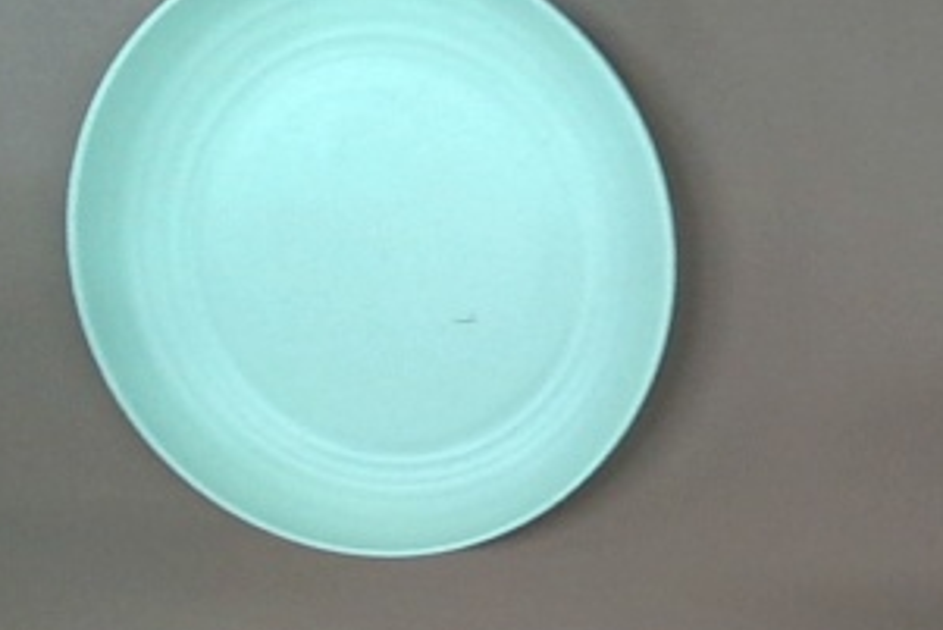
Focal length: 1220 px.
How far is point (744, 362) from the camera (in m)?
0.46
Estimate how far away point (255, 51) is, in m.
0.44
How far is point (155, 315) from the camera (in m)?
0.47
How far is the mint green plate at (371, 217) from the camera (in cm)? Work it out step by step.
Real size ≈ 22.6 cm
Opposite edges: (70, 242), (672, 242)
Size in the image = 672 − 70 = 602 px
Depth = focal length × real size / size in the image = 1220 × 22.6 / 602 = 45.8 cm
